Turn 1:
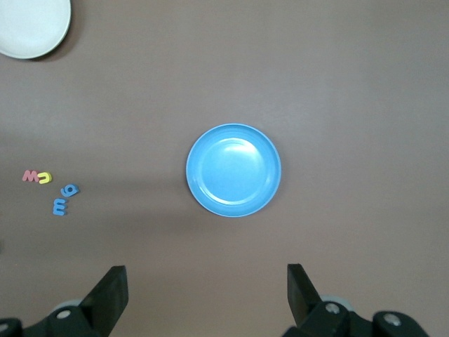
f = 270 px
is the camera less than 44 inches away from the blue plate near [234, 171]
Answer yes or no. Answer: yes
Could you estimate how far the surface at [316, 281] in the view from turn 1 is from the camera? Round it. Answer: about 24 inches
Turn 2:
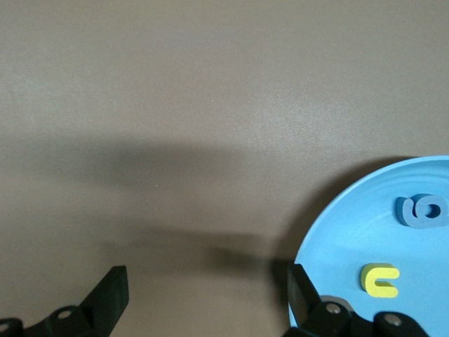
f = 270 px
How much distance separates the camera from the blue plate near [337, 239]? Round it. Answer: about 8 inches
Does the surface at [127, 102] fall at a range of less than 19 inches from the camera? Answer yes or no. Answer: yes
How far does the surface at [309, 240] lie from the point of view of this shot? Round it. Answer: about 7 inches
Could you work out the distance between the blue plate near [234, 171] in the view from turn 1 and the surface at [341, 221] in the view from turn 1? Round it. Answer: about 10 inches
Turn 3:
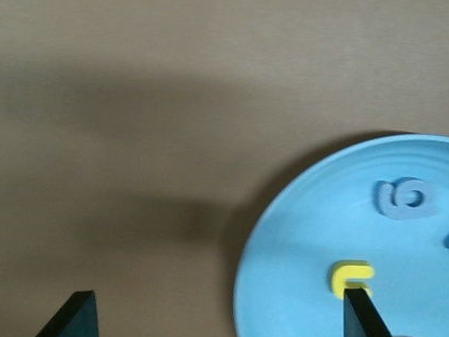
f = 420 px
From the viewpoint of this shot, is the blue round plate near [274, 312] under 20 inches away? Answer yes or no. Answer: yes
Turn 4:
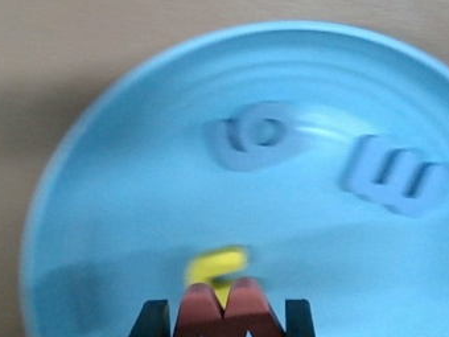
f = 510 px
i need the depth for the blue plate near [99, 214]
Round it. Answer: about 8 inches
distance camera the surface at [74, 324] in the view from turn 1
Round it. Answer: about 4 inches
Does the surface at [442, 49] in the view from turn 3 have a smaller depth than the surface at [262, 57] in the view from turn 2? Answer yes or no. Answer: no
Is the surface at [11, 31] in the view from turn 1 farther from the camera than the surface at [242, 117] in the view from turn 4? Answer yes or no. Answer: yes
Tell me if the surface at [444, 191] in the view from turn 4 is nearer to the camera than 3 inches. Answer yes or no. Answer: no
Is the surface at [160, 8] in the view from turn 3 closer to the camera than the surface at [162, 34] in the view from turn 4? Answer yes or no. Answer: no
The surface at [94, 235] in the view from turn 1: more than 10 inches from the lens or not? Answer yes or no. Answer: yes
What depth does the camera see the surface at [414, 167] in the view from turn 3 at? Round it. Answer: about 9 inches
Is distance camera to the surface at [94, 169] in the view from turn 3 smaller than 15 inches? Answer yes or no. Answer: yes
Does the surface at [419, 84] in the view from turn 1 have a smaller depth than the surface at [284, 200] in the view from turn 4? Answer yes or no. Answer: no
